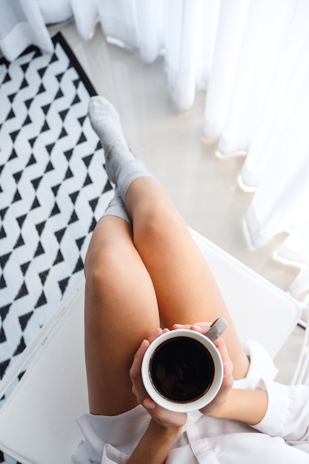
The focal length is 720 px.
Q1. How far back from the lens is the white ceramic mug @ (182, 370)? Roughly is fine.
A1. 0.9 m

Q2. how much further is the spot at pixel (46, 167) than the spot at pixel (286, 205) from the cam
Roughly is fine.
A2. 0.3 m

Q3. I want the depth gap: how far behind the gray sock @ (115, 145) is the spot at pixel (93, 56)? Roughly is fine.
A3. 0.4 m

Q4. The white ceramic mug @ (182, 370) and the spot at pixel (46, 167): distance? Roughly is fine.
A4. 0.9 m

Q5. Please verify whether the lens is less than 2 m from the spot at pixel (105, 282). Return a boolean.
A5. true

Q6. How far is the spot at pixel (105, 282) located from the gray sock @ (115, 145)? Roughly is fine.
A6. 0.4 m

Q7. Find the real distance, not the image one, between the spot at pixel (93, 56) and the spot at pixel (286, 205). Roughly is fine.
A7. 0.7 m

